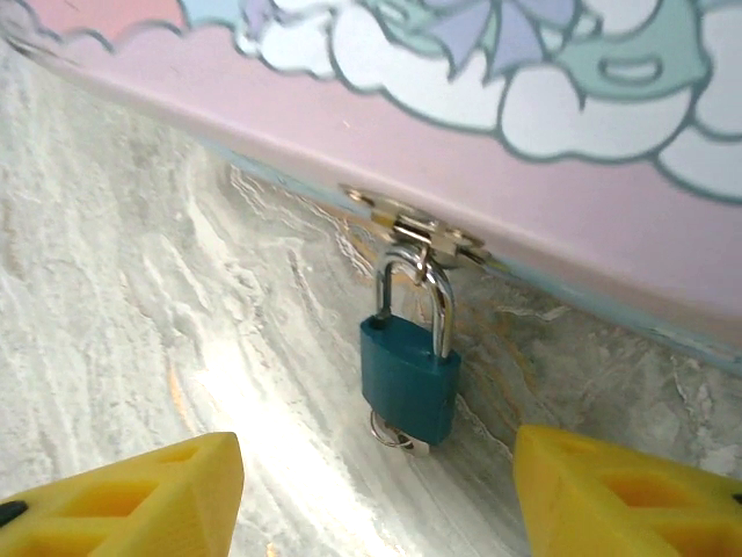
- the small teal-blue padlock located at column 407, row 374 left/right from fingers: Right: 0.7 cm
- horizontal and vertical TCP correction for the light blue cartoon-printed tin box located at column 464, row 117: Right: 1.0 cm, up: 6.6 cm
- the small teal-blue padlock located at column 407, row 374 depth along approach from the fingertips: 1.2 cm
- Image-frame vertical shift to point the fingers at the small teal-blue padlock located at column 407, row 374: Up
